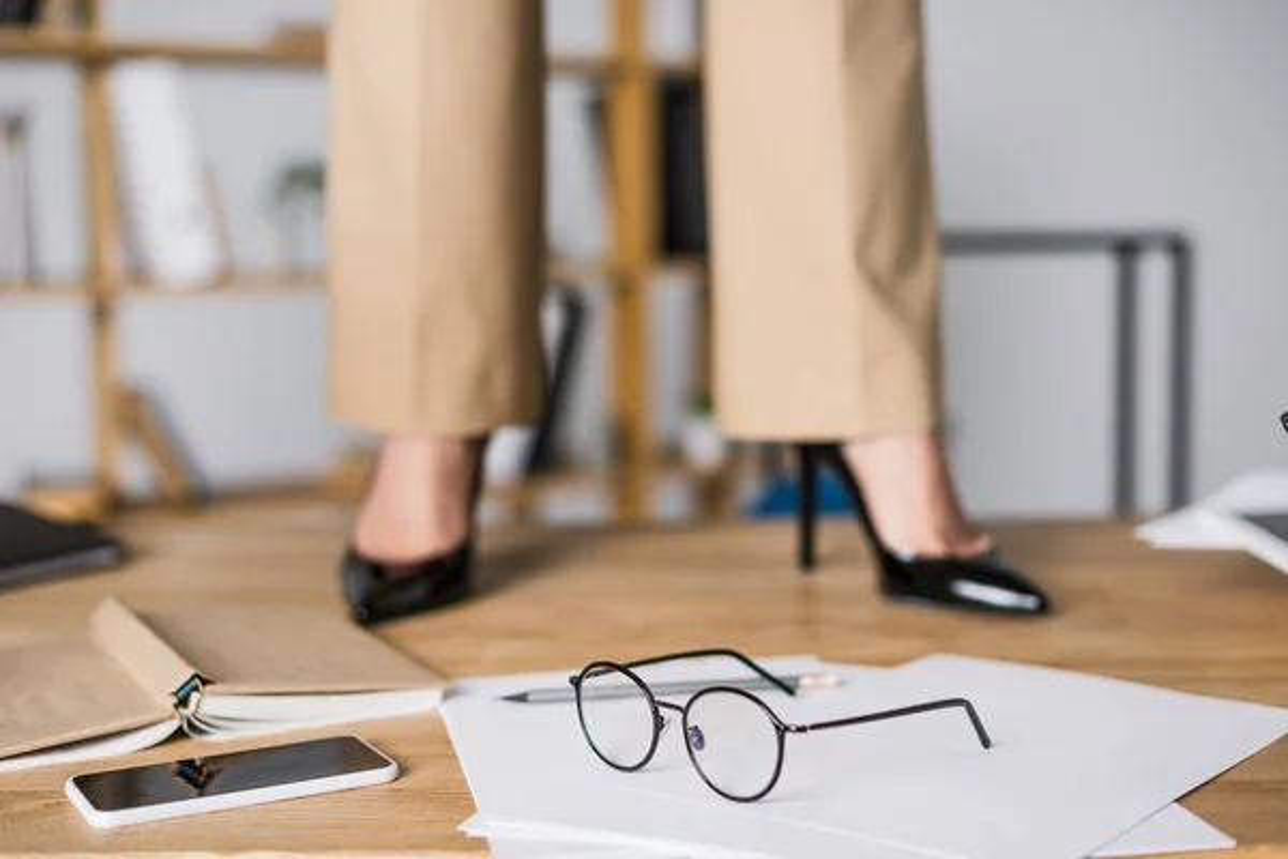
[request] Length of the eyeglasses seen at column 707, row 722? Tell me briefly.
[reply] It measures roughly 17.9 centimetres.
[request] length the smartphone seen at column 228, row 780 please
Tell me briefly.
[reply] Approximately 13.4 centimetres.
